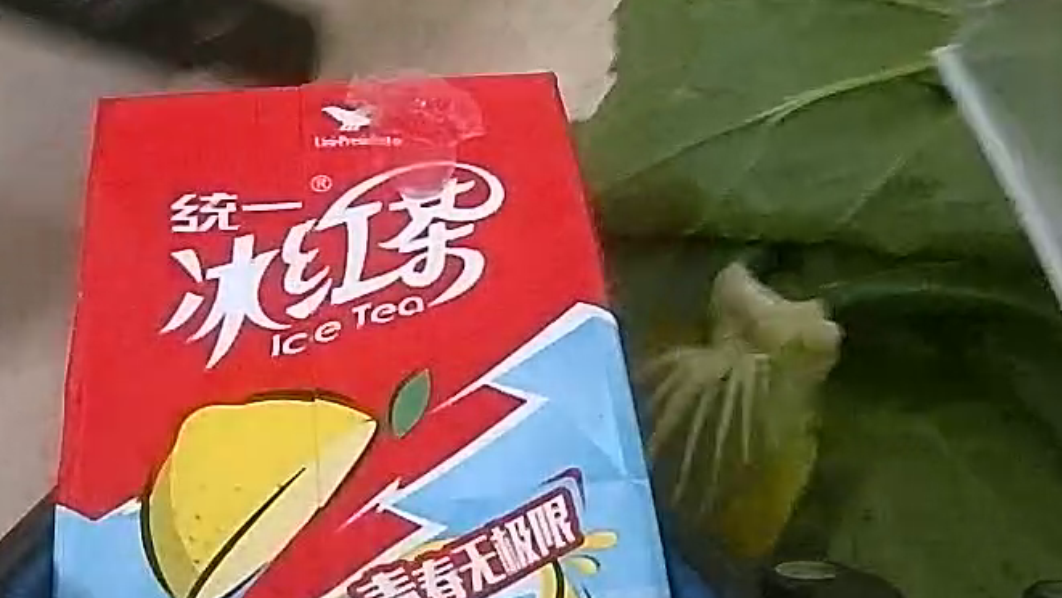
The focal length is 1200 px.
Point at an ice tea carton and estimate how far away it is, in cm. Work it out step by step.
Location: (359, 434)
Edge pixels: (58, 486), (644, 466)
Apparent span = sqrt((644 - 58)^2 + (486 - 466)^2) = 586 px
Physical span: about 5.9 cm
Depth = focal length * physical span / apparent span = 1200 * 5.9 / 586 = 12.1 cm
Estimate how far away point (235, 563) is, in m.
0.112
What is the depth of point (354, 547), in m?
0.112
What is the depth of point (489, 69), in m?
0.268
